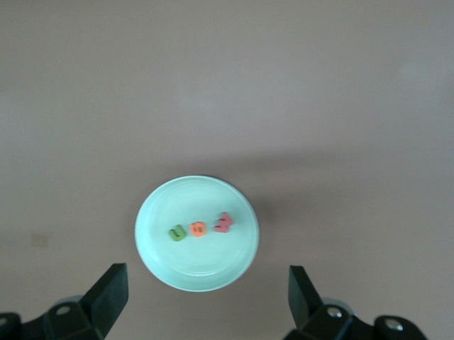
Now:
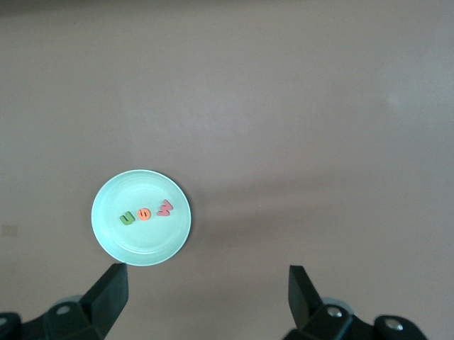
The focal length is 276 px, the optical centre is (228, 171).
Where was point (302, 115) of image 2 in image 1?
[407, 109]
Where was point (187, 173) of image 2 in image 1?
[253, 180]
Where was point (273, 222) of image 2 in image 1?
[358, 244]
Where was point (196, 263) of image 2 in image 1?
[258, 288]
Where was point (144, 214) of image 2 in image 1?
[198, 229]
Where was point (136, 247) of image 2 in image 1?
[187, 268]
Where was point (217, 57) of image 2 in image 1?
[299, 28]
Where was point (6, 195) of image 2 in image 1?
[34, 199]
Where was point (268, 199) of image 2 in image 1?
[354, 215]
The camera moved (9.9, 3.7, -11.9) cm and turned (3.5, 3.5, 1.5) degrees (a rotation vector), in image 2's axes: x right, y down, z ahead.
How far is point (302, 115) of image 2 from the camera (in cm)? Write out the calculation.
In image 1: (407, 109)
Lens distortion: small
Without the rotation = (407, 109) rotated by (-3.5, -3.5, -1.5) degrees = (381, 124)
Shift in x = 381 − 302 = 79 px
Pixels from centre = 381 − 228 = 153 px
Depth = (focal length × move right − pixels from centre × move ahead) / shift = (276 × 9.9 − 153 × (-11.9)) / 79 = (2732.4 − (-1820.7)) / 79 = 4553.1 / 79 = 57.6 cm
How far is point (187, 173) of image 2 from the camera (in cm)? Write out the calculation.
In image 1: (253, 180)
Lens distortion: small
Without the rotation = (253, 180) rotated by (-3.5, -3.5, -1.5) degrees = (237, 196)
Shift in x = 237 − 187 = 50 px
Pixels from centre = 237 − 228 = 9 px
Depth = (focal length × move right − pixels from centre × move ahead) / shift = (276 × 9.9 − 9 × (-11.9)) / 50 = (2732.4 − (-107.1)) / 50 = 2839.5 / 50 = 56.8 cm
